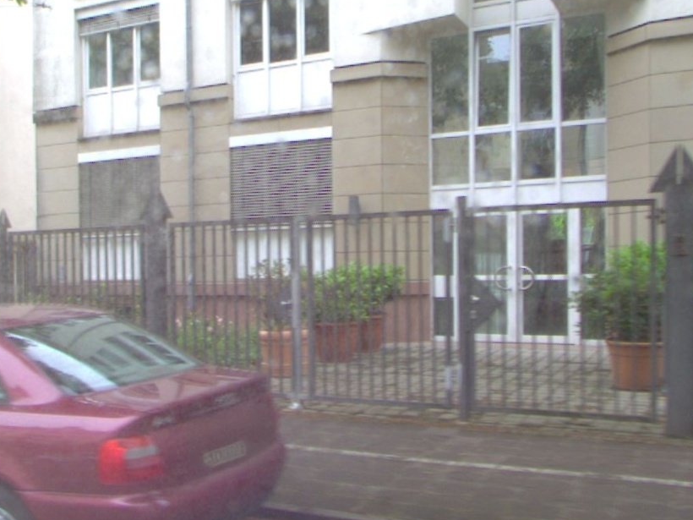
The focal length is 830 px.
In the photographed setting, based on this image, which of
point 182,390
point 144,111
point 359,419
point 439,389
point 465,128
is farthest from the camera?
point 144,111

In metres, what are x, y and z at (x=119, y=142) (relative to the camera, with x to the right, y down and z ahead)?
(-4.72, -2.34, 16.86)

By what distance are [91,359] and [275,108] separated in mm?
11361

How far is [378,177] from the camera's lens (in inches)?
577

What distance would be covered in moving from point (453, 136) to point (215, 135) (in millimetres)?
4514

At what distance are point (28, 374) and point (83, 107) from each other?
14477 mm

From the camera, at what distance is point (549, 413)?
7736 millimetres

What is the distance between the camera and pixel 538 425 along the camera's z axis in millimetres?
7885

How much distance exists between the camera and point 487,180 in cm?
1540

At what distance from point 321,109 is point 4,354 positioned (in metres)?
11.6

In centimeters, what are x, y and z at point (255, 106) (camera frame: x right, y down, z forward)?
(-176, -282, 1586)

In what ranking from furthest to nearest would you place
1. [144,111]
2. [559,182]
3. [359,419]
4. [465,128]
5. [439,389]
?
[144,111]
[465,128]
[559,182]
[439,389]
[359,419]

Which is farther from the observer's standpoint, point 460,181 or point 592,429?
point 460,181

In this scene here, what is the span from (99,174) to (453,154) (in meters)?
7.36

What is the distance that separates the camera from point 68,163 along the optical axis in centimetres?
1737

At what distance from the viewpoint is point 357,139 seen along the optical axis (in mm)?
14807

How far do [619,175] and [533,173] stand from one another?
330cm

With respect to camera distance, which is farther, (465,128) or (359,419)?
(465,128)

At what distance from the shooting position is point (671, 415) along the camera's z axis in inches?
324

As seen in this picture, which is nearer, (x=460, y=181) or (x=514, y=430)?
(x=514, y=430)

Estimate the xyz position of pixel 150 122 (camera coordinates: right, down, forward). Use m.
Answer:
(-4.06, -2.73, 16.81)

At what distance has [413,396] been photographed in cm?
878

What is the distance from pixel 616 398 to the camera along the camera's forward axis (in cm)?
909
